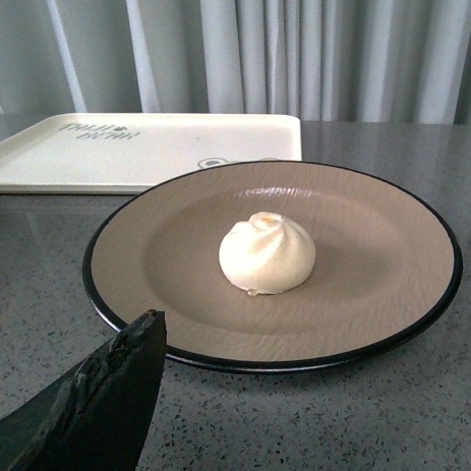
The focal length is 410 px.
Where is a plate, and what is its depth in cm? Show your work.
Location: (386, 275)
Opposite edges: (83, 266), (461, 266)
Apparent span = 461 - 83 = 378 px
Actual span: about 20.4 cm
Distance from the camera = focal length * actual span / apparent span = 410 * 20.4 / 378 = 22.1 cm
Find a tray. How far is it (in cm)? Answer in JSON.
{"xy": [74, 153], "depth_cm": 51.3}
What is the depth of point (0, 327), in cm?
24.6
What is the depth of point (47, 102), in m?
0.694
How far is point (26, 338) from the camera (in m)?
0.239
